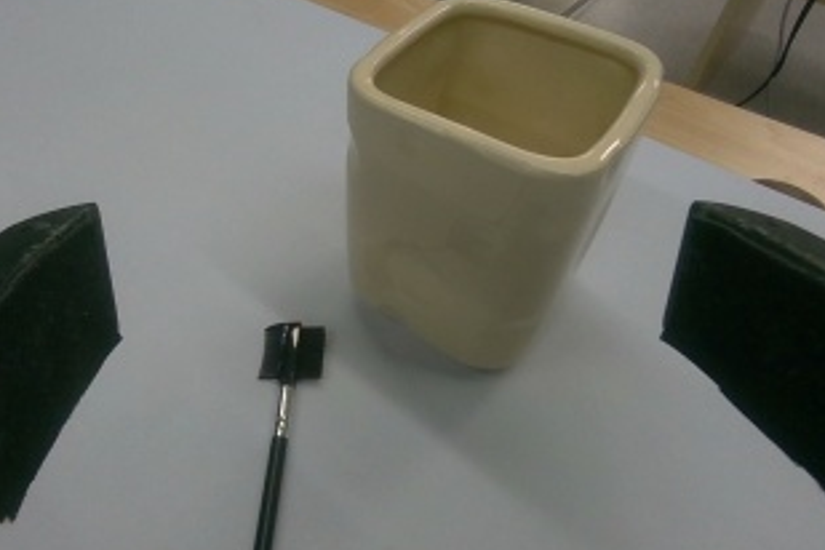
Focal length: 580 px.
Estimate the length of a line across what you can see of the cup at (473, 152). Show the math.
True size ≈ 12.4 cm
Opposite edges: (398, 323), (535, 12)
Size in pixels = √((535 − 398)² + (323 − 12)²) = 340 px
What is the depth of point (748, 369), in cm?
7.5
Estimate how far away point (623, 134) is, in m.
0.16
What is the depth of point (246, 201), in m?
0.29
